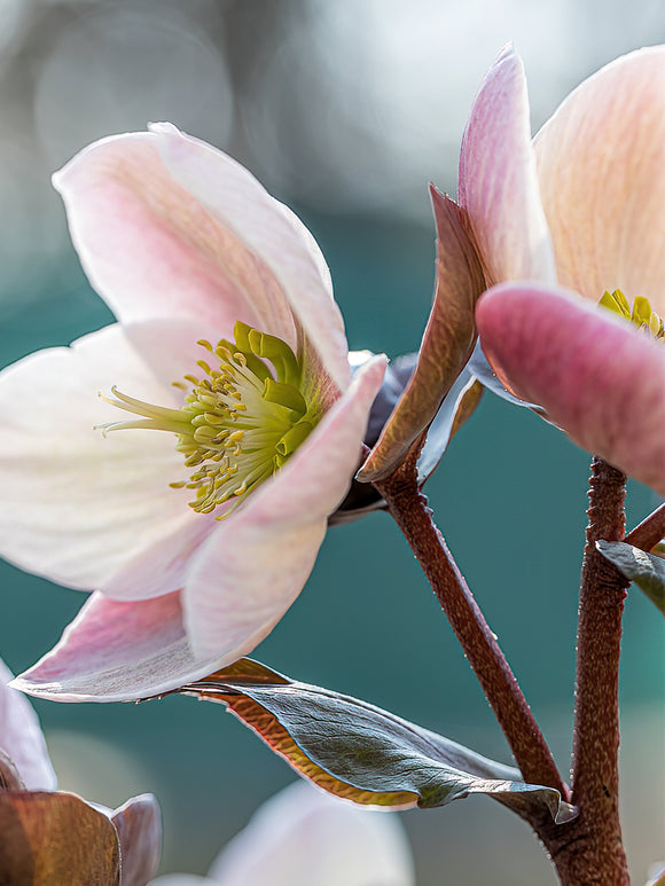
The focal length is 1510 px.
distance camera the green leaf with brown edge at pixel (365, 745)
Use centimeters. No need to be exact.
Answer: 16 cm
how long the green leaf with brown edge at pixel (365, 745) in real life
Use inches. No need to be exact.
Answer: 2 in
